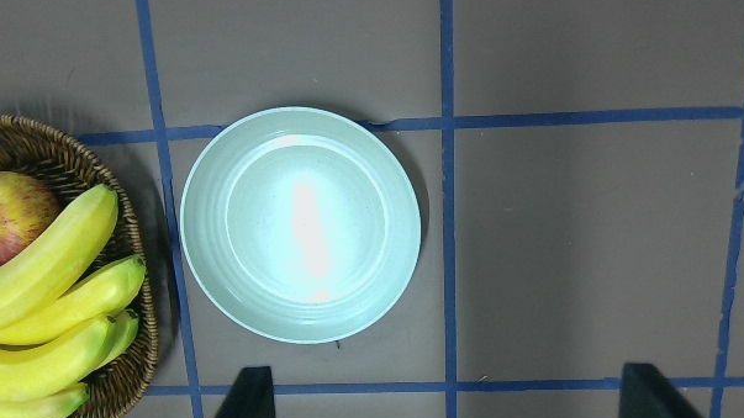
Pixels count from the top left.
The side-to-side move that centers the gripper on the plate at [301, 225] is 0.106 m left.
For the fingertips to be even with the plate, the arm must advance 0.326 m.
